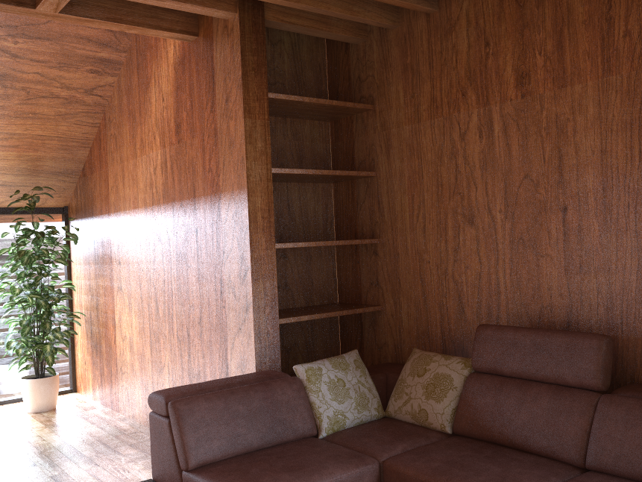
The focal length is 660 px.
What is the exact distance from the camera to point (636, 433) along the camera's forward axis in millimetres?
2192

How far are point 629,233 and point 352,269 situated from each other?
1.75 m

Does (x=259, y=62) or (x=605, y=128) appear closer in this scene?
(x=605, y=128)

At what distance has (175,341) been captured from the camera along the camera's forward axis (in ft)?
13.1

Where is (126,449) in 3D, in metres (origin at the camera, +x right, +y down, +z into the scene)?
(-1.14, 1.22, 3.93)

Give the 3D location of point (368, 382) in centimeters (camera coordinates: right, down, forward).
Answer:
(23, 67, 314)

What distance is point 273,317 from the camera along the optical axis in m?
3.30

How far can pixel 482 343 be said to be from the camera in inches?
113

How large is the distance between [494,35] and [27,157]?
11.7ft

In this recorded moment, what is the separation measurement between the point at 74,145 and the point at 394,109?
267 cm

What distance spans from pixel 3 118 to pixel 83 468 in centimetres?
242

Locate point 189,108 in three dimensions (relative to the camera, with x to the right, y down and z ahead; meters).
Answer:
(-0.73, -0.74, 3.72)

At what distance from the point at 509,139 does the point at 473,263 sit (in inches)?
24.3

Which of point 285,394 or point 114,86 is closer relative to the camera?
point 285,394

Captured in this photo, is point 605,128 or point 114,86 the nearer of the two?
point 605,128

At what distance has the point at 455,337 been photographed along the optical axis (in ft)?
10.8

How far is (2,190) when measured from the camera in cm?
519

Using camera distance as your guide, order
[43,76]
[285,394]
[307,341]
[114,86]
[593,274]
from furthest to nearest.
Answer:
[114,86]
[43,76]
[307,341]
[285,394]
[593,274]

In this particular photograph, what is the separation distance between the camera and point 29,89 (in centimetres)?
442

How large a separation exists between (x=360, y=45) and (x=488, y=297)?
1653 millimetres

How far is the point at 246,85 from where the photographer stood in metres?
3.25

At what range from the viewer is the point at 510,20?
9.68ft

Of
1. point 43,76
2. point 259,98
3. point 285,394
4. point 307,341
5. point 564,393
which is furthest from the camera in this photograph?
point 43,76
